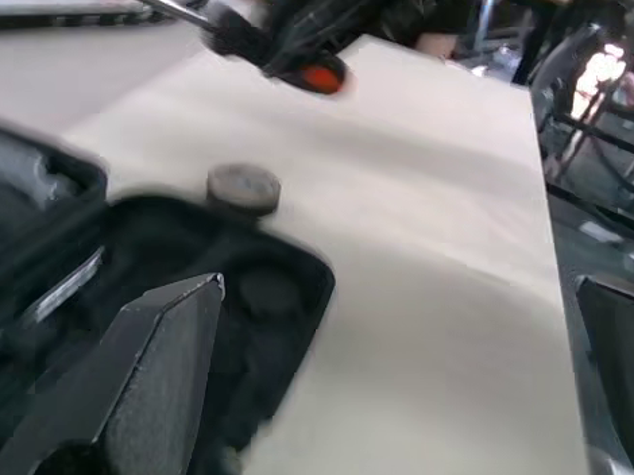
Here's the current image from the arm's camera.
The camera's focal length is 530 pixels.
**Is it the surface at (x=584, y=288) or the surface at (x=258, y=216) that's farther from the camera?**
surface at (x=258, y=216)

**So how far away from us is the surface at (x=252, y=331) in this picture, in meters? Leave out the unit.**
0.262

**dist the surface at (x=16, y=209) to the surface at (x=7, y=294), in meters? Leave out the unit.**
0.065

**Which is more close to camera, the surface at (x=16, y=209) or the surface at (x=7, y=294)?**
surface at (x=7, y=294)

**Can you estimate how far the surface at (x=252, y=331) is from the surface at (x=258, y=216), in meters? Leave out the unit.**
0.115

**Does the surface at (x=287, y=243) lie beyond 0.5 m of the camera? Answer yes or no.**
no

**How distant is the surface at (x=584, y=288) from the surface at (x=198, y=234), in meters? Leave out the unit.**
0.248

